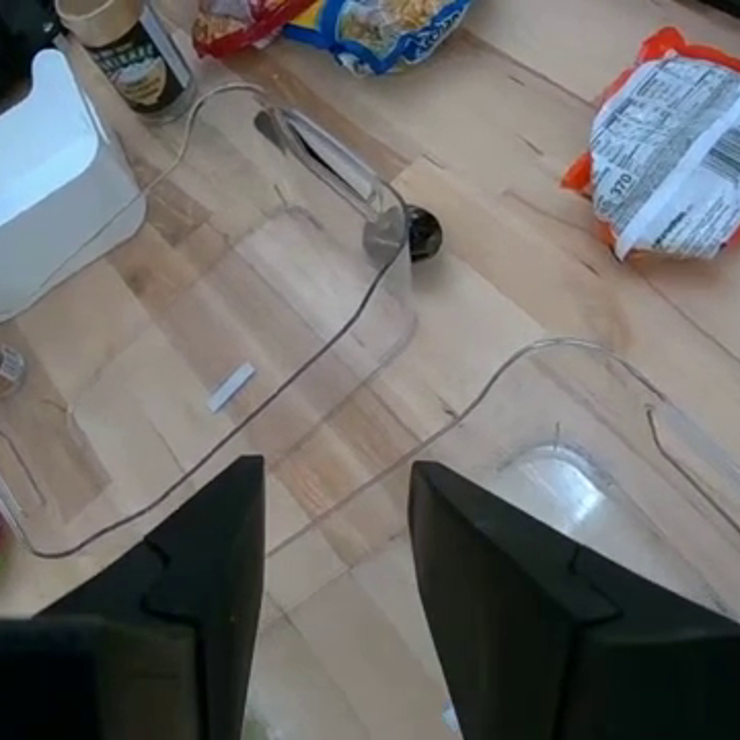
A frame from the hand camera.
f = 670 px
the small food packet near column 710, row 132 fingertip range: 361 mm
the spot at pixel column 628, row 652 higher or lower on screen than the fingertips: lower
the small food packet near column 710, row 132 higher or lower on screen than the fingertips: higher
